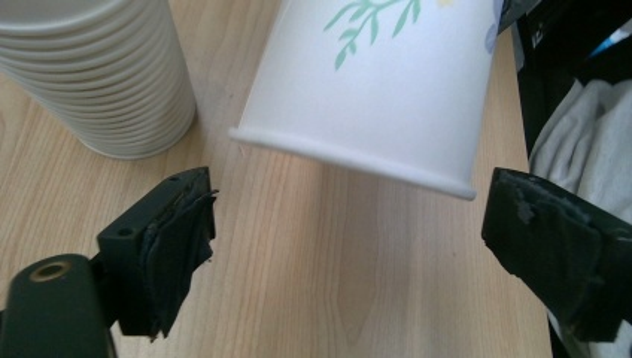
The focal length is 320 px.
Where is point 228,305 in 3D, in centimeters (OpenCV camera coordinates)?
(-4.7, 6.7, 17.3)

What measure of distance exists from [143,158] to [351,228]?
0.431 ft

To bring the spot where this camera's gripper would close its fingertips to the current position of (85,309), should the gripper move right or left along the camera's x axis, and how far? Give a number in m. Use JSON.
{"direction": "left", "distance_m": 0.047}

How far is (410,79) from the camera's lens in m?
0.069

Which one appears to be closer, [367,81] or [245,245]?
[367,81]

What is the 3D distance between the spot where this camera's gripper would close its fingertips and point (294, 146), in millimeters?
48

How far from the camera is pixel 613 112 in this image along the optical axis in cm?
24.4

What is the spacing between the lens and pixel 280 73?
7.7 cm

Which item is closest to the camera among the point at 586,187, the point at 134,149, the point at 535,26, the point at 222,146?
the point at 134,149

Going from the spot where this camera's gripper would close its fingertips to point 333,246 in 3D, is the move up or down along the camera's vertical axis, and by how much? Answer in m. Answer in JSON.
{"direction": "down", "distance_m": 0.033}

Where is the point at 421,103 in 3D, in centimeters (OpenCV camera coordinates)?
(2.3, -1.6, 6.9)

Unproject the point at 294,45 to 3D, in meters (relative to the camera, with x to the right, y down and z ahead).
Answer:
(-0.005, -0.031, 0.076)

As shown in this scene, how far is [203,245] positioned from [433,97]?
0.231 ft

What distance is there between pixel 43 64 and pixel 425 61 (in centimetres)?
12.9

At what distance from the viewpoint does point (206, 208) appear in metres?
0.091

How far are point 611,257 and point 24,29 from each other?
0.165 meters

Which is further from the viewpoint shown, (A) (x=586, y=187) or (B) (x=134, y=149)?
(A) (x=586, y=187)

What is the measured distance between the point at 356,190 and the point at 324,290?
6.5 cm

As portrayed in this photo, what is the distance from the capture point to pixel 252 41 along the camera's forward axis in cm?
23.3

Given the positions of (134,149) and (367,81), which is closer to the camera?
(367,81)

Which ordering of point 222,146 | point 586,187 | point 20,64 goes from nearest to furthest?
point 20,64
point 222,146
point 586,187

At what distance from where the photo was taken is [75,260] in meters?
0.063

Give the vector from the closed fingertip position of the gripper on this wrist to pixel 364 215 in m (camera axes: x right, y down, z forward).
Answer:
(0.021, 0.015, 0.090)

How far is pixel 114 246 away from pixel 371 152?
0.179 ft

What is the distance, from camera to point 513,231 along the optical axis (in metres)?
0.086

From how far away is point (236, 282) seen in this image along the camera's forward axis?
178mm

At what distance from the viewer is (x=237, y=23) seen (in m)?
0.236
